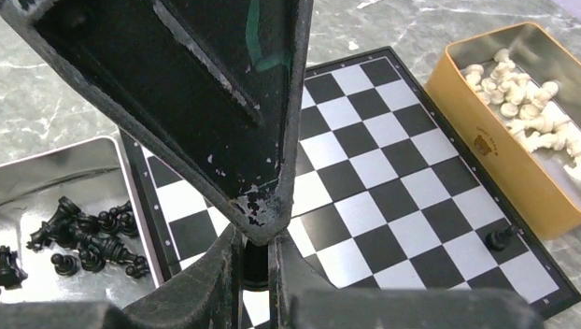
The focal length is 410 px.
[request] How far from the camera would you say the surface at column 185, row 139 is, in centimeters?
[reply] 10.2 cm
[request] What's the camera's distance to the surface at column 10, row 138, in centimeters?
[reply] 34.9 cm
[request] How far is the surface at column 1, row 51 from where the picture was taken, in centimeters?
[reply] 40.1 cm
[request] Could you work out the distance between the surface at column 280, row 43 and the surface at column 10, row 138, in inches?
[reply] 13.7 in
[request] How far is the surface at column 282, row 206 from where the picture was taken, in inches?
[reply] 4.6 in
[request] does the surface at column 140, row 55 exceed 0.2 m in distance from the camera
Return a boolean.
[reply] false
